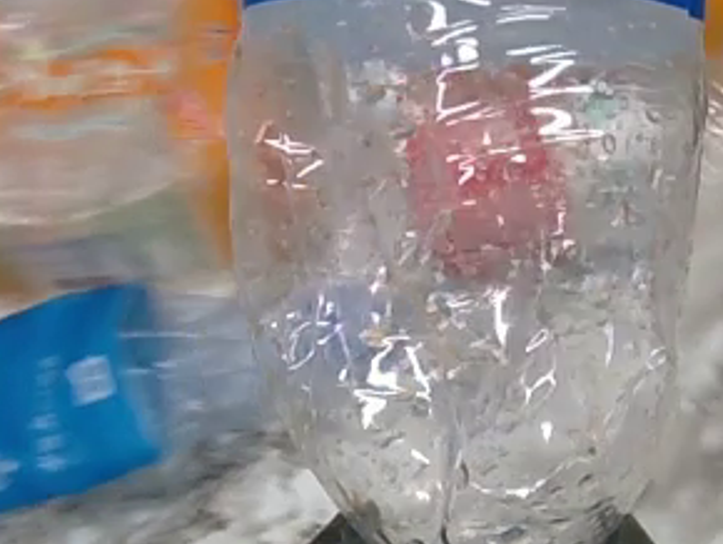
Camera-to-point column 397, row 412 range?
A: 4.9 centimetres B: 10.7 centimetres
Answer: B
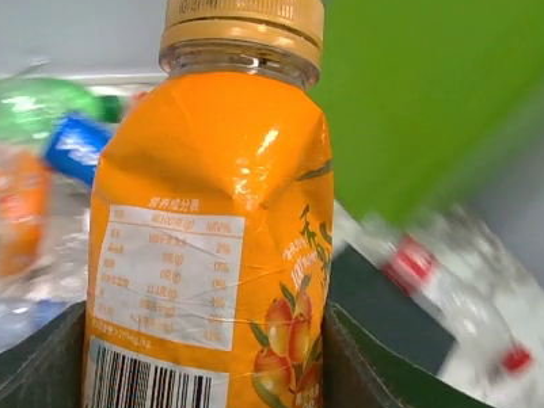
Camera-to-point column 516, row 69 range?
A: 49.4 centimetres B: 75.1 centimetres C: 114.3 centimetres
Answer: A
